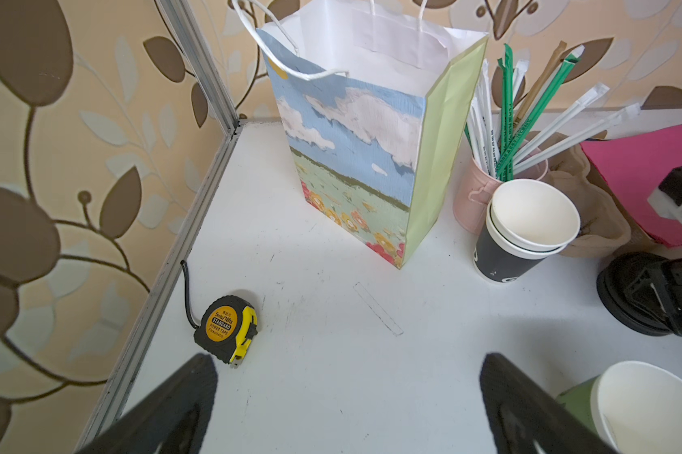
1. Moving the tape measure toward the pink cup at pixel (478, 186): is that a move to the left or to the right in this view?
right
2. Would you say my fingertips are to the right of the topmost cup at pixel (535, 216)?
no
3. vertically in the picture, does the tape measure go down or up to reach the pink cup at pixel (478, 186)?
up
4. On screen, must the tape measure move down or up to reach the topmost cup at pixel (535, 216)?
up
